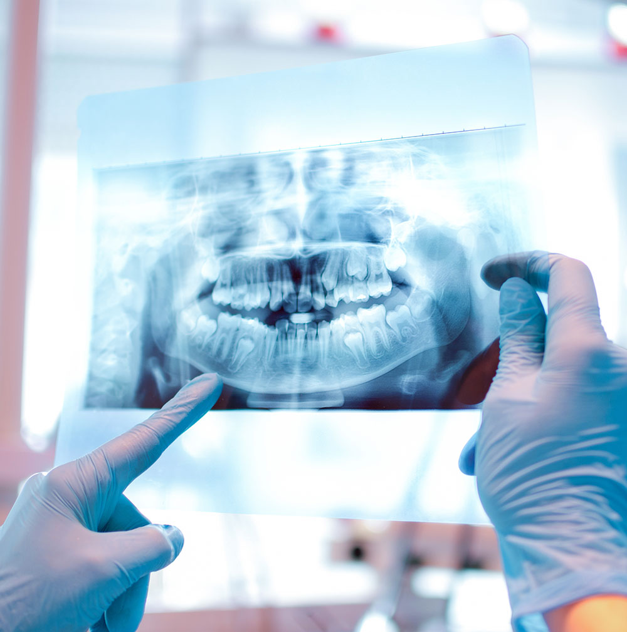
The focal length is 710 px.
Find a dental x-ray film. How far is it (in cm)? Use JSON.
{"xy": [304, 264], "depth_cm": 34.4}
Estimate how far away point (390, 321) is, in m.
0.34
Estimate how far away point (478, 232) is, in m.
0.33
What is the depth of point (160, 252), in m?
0.37
